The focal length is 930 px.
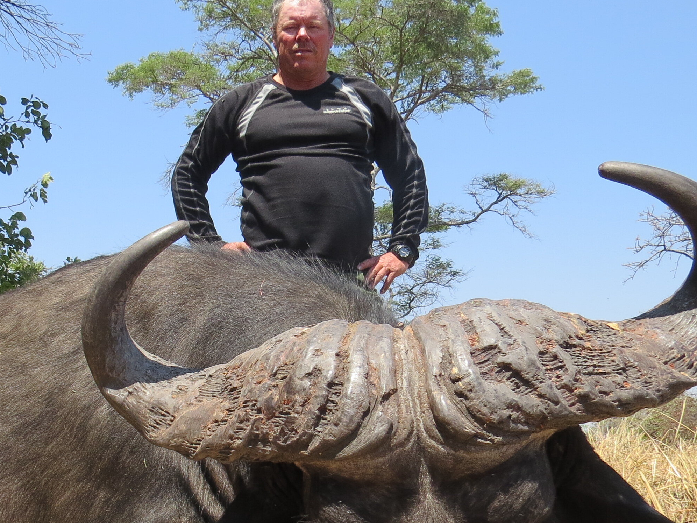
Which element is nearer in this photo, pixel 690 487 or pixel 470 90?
pixel 690 487

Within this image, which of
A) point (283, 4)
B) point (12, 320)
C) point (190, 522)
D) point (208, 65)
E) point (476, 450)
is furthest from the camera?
point (208, 65)

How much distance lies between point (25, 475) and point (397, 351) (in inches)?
72.0

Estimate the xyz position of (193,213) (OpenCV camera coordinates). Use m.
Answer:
(-0.81, -0.25, 4.85)

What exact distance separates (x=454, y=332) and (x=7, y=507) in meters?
2.08

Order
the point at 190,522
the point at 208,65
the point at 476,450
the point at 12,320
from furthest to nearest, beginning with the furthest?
the point at 208,65 > the point at 12,320 > the point at 190,522 > the point at 476,450

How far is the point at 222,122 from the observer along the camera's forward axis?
488 cm

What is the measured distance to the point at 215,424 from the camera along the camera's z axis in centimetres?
243

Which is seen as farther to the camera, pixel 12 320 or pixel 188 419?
pixel 12 320

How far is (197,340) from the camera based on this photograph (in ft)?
10.7

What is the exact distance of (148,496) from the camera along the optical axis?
3.16 m

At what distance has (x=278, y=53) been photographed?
4.90 metres

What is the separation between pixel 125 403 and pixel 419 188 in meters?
2.65

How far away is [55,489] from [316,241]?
5.86 ft

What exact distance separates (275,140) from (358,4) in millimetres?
22266

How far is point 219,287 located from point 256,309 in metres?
0.28

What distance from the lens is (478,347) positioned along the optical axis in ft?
7.98

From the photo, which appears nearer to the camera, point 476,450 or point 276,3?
point 476,450

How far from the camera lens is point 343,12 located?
2647cm

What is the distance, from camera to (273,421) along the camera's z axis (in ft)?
7.75

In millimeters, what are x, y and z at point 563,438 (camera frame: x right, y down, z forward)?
(647, 544, 2922)

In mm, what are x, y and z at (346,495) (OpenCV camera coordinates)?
(-6, 618, 2435)

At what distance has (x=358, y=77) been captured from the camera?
498 cm
